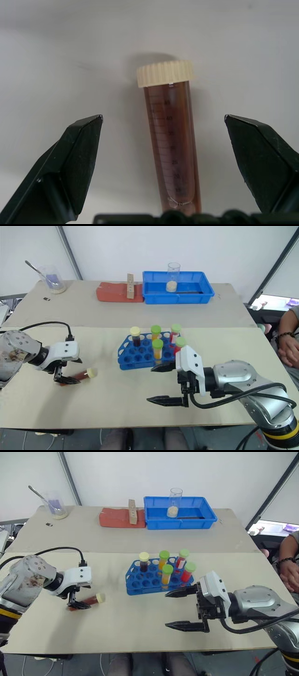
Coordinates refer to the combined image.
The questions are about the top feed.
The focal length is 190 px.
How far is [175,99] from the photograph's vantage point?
0.336 feet

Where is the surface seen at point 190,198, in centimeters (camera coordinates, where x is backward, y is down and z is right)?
(-11.5, 5.4, 2.6)

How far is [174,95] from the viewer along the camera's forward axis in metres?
0.102

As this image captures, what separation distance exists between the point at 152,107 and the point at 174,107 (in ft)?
0.045

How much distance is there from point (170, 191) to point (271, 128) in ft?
0.228

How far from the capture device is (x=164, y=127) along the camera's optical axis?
0.350ft

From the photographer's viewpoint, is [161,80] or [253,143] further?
[161,80]

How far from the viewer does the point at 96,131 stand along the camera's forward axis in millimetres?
90

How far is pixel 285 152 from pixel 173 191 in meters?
0.070

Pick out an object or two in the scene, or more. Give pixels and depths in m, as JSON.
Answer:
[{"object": "tube", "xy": [173, 139], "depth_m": 0.108}]

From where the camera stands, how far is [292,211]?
0.060 meters

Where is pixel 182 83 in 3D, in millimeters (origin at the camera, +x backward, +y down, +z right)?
(-102, -17, 19)

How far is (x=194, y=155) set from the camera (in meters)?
0.114

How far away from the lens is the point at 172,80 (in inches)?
3.91

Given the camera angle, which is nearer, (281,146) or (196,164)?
(281,146)

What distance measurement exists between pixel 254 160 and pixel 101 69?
0.100 metres

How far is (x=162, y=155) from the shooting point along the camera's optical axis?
0.367 feet
